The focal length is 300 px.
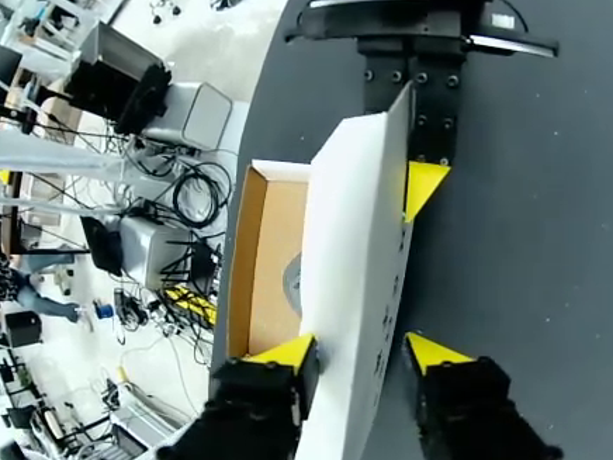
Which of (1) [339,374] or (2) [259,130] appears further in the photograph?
(2) [259,130]

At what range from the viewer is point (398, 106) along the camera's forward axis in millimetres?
106

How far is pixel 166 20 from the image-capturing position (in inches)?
61.07

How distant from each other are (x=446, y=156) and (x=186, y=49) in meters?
1.87

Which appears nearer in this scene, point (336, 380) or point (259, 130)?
point (336, 380)

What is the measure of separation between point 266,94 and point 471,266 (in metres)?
0.28

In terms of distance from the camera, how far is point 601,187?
18.1 centimetres

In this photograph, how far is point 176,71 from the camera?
4.765 feet

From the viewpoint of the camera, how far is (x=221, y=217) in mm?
1101

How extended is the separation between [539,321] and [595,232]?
108 mm

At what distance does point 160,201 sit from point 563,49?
133.9 cm

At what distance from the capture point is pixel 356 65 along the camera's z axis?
272 millimetres

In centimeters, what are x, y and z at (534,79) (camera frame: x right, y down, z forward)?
(22.8, -15.7, 20.6)

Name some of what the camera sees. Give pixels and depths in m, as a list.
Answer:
- lid (359, 256): 0.105 m

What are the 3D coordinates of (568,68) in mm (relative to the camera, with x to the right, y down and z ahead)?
(278, -180, 188)

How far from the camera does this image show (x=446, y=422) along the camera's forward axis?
0.06 metres

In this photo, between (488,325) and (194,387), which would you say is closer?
(488,325)

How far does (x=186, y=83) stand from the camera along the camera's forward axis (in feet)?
3.09
